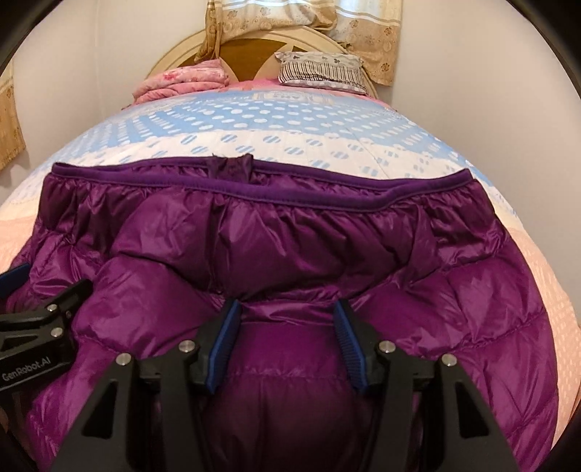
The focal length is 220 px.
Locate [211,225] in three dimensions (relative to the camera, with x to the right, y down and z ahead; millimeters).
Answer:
(-38, -12, 111)

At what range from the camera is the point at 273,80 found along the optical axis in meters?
1.147

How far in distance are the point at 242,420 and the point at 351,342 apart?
0.164ft

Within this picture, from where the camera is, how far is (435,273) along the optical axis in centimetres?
11.8

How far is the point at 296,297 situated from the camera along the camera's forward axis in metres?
0.114

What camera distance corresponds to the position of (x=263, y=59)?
3.814 feet

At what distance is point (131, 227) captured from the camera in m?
0.109

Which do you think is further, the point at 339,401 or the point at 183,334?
the point at 183,334

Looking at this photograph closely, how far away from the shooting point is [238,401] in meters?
0.066

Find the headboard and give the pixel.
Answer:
(268, 48)

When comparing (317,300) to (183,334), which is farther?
(317,300)

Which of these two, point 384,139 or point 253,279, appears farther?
point 384,139

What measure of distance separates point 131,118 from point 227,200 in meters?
0.894

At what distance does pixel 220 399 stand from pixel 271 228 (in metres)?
0.080

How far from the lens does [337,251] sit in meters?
0.111

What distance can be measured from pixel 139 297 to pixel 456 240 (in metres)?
0.191

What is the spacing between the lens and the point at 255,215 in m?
0.108

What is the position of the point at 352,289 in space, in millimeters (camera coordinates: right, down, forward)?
(38, 22, 118)
